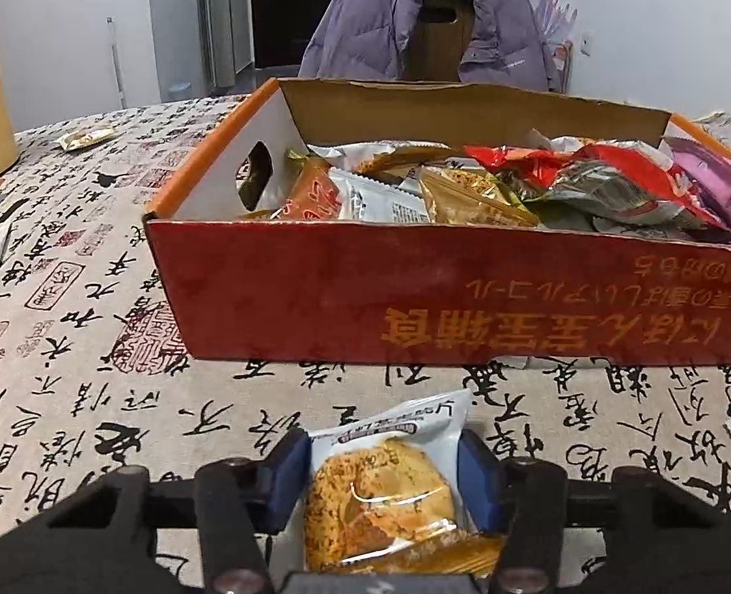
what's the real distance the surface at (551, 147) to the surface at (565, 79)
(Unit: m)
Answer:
About 1.815 meters.
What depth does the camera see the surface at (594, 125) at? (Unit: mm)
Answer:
About 340 millimeters.
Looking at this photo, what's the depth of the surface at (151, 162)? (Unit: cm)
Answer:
About 40.2 centimeters.
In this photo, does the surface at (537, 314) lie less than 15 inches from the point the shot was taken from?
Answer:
Yes.
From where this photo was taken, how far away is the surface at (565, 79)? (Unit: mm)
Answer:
About 1772 millimeters.
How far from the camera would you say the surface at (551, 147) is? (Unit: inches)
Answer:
About 12.2 inches.
